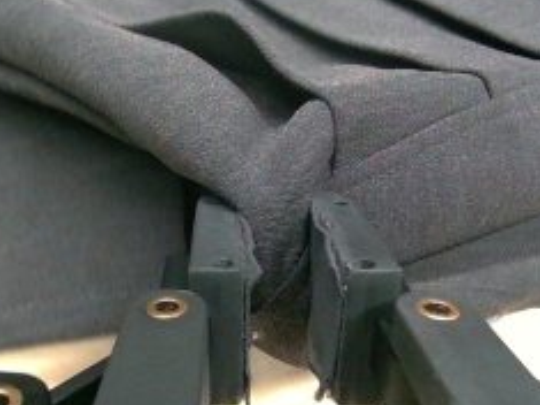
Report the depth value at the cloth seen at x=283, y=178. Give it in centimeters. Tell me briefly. The cloth seen at x=283, y=178 is at a depth of 11.8 centimeters.
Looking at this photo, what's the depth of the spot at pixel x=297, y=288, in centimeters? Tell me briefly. The spot at pixel x=297, y=288 sits 11.5 centimeters from the camera.
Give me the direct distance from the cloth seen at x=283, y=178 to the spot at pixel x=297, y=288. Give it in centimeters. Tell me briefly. Going straight from the cloth seen at x=283, y=178 to the spot at pixel x=297, y=288 covers 2.6 centimeters.
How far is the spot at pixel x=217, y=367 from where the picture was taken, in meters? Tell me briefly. From where the picture was taken, the spot at pixel x=217, y=367 is about 0.081 meters away.
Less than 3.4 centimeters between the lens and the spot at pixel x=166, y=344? no
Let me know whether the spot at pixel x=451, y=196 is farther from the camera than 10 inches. no
